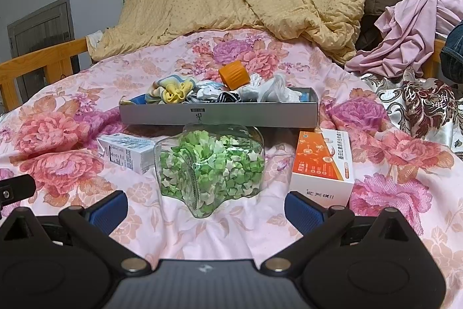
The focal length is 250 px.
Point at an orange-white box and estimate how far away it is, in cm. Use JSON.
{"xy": [324, 164], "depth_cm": 26.9}
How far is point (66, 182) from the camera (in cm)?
31.0
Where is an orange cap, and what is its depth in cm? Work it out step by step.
Pixel: (233, 74)
Edge pixels: (222, 81), (246, 69)
Size in the image = √((246 - 222)² + (81 - 69)²) = 27 px
Actual size ≈ 4.6 cm
Distance from the camera = focal length · actual size / size in the image = 250 · 4.6 / 27 = 42.6 cm
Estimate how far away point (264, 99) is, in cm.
37.3
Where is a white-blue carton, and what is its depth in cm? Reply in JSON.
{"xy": [129, 151], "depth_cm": 34.8}
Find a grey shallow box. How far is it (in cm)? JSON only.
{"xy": [220, 114], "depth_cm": 37.4}
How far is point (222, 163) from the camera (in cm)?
29.4
